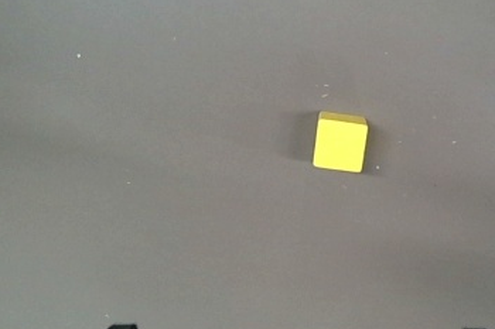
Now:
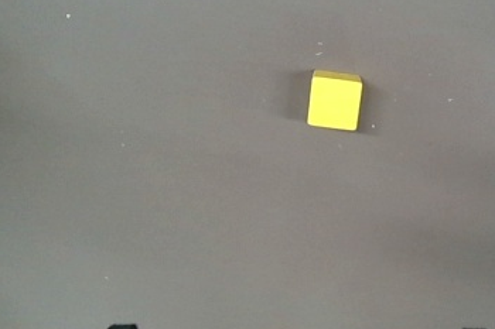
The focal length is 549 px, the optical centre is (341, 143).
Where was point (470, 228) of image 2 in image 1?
[473, 269]
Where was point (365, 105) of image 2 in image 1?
[370, 147]
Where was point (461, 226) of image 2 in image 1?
[465, 268]
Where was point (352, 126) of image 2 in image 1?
[357, 167]
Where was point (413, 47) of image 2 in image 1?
[418, 90]
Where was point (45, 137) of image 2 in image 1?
[51, 174]
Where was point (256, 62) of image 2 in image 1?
[263, 103]
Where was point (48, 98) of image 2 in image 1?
[56, 135]
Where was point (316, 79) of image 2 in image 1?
[322, 121]
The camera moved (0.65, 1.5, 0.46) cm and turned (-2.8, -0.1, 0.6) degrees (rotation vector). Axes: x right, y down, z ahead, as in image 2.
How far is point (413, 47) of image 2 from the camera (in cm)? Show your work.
Same point in image 1: (418, 90)
Lens distortion: small
With the camera's turn undone = (418, 90) rotated by (2.8, 0.1, -0.6) degrees = (419, 62)
Disparity in y = 62 - 47 = 15 px
Pixels from centre = 62 - 143 = -81 px
Depth = (focal length * move down - pixels from centre * move ahead) / disparity = (549 * 1.5 - (-81) * 0.46) / 15 = (823.5 - (-37.26)) / 15 = 860.76 / 15 = 57.4 cm
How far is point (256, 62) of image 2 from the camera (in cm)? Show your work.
Same point in image 1: (263, 103)
Lens distortion: small
With the camera's turn undone = (263, 103) rotated by (2.8, 0.1, -0.6) degrees = (263, 77)
Disparity in y = 77 - 62 = 15 px
Pixels from centre = 77 - 143 = -66 px
Depth = (focal length * move down - pixels from centre * move ahead) / disparity = (549 * 1.5 - (-66) * 0.46) / 15 = (823.5 - (-30.36)) / 15 = 853.86 / 15 = 56.9 cm
